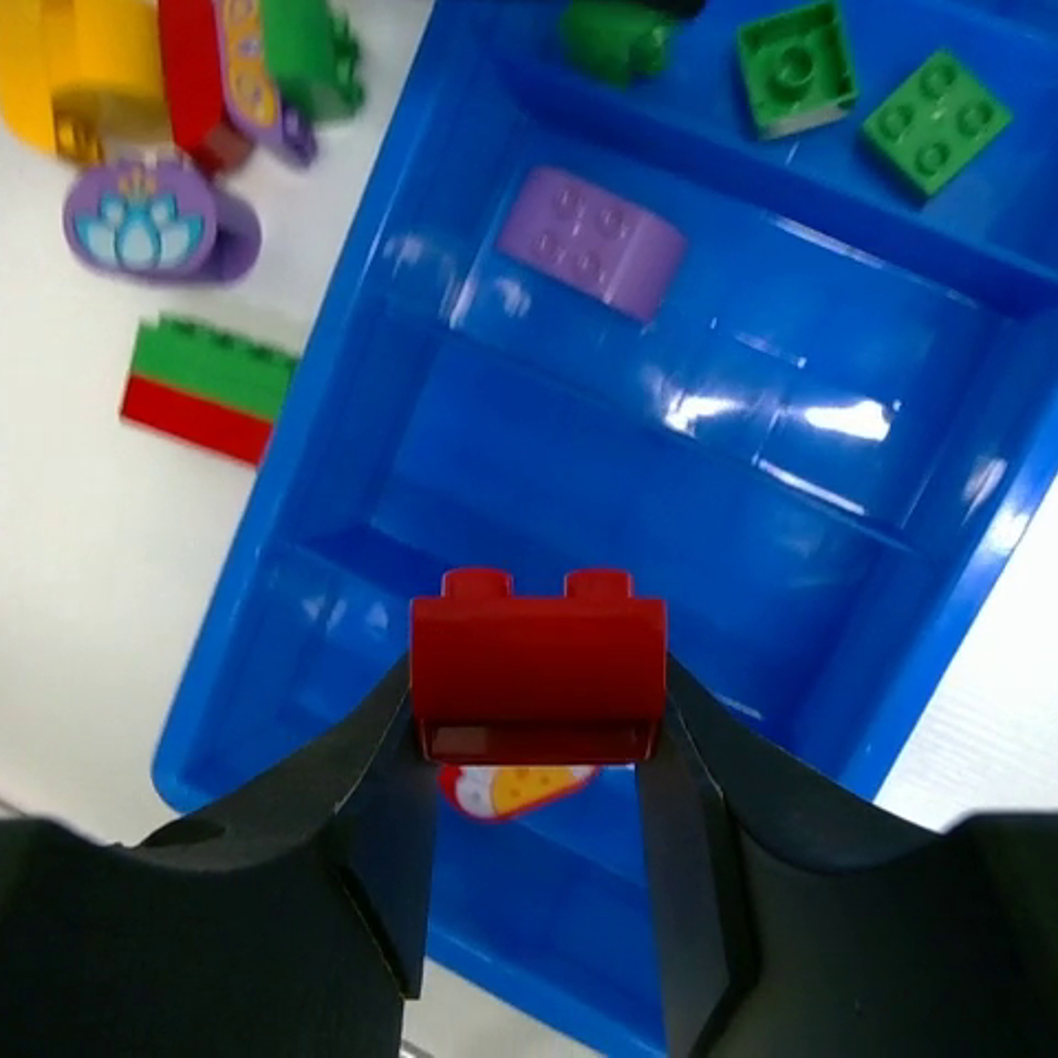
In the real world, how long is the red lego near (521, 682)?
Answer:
3.2 cm
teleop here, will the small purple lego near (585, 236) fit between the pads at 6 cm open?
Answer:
yes
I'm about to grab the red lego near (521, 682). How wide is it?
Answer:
2.2 cm
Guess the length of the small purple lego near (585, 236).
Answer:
5.9 cm
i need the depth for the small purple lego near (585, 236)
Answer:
28.7 cm
